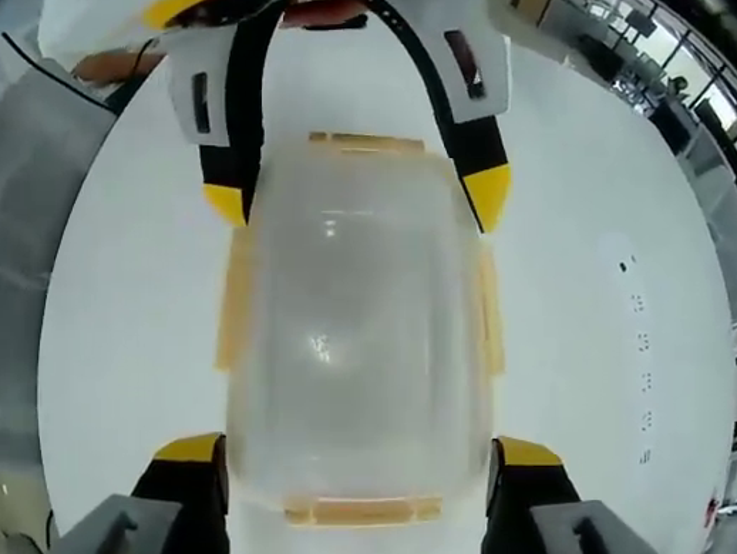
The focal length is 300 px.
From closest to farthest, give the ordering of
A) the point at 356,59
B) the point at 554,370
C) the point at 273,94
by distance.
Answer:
the point at 554,370, the point at 273,94, the point at 356,59

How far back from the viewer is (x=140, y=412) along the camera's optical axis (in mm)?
145

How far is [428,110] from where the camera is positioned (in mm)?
268

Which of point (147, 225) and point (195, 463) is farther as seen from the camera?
point (147, 225)

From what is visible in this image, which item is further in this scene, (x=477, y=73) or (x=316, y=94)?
(x=316, y=94)

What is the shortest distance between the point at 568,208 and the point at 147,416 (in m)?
0.399

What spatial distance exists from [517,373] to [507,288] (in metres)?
0.063

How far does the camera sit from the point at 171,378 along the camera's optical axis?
158 mm

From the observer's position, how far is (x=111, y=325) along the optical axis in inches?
6.41

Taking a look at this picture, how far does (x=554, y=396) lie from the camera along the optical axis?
7.09 inches

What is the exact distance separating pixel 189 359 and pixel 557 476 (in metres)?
0.202

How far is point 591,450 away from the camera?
0.542 feet

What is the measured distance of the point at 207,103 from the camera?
9.4cm

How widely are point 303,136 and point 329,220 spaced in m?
0.108

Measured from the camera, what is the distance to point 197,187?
0.210 metres

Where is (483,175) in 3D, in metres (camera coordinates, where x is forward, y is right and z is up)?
(0.110, 0.046, 0.041)

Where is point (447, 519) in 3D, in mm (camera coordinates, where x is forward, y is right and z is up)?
(143, 54, -156)

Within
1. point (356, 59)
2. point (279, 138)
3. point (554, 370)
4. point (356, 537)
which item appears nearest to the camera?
point (356, 537)

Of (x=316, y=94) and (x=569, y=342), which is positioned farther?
(x=316, y=94)

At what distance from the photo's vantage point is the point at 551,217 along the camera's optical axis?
0.781ft

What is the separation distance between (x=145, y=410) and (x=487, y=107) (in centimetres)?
25.0

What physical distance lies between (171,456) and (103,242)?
224mm

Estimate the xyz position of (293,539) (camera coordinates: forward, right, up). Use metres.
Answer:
(0.130, -0.045, -0.164)
